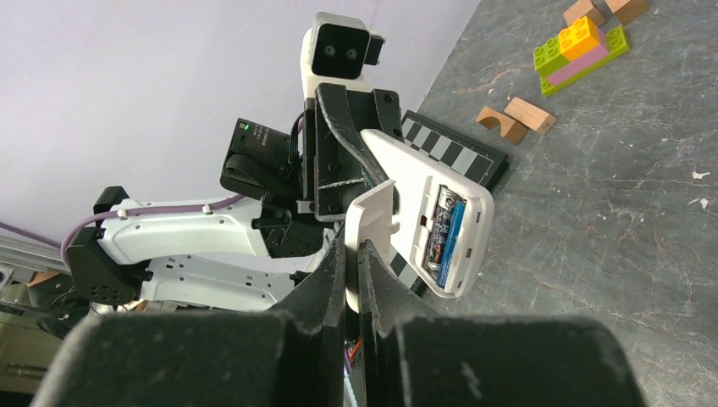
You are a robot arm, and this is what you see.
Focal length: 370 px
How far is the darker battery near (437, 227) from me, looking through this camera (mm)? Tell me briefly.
170 mm.

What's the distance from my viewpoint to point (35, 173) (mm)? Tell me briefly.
About 668 mm from the camera.

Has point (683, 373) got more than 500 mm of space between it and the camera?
no

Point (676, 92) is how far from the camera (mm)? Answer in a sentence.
It's roughly 332 mm from the lens.

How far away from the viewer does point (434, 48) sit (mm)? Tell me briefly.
Roughly 774 mm from the viewpoint.

